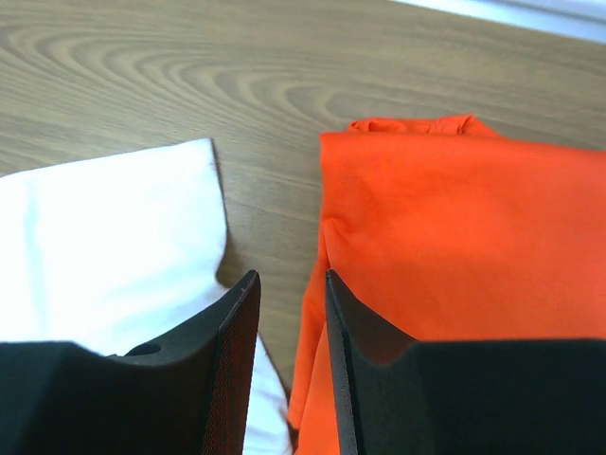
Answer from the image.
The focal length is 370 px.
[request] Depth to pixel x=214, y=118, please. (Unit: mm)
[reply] 209mm
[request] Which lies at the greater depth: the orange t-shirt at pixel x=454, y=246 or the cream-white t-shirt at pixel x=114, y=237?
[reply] The cream-white t-shirt
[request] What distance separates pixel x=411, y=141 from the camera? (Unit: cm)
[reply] 17.3cm
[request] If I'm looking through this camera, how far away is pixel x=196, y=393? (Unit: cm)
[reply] 6.5cm
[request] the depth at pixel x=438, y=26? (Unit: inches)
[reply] 7.7in
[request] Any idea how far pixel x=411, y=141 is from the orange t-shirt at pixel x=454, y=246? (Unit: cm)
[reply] 5.5cm
